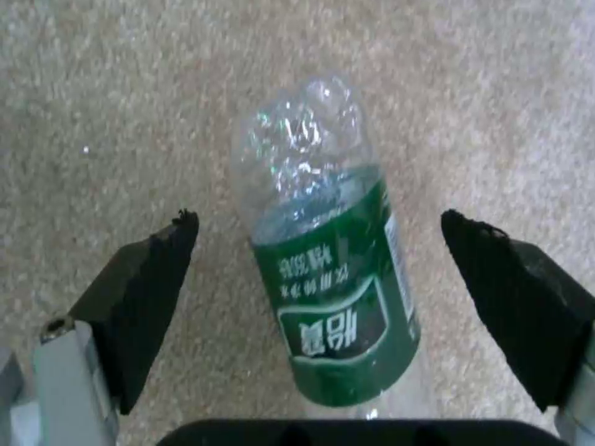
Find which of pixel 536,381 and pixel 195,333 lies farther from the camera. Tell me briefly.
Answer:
Looking at pixel 536,381 and pixel 195,333, the one further back is pixel 195,333.
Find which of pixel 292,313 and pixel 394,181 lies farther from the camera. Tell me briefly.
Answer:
Looking at pixel 292,313 and pixel 394,181, the one further back is pixel 394,181.
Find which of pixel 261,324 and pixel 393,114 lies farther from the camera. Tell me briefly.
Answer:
Looking at pixel 261,324 and pixel 393,114, the one further back is pixel 393,114.
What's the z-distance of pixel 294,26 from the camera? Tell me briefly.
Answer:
The z-distance from the camera to pixel 294,26 is 6.5 in.
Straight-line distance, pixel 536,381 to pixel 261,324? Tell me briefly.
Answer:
The estimated distance from pixel 261,324 to pixel 536,381 is 4.5 in.
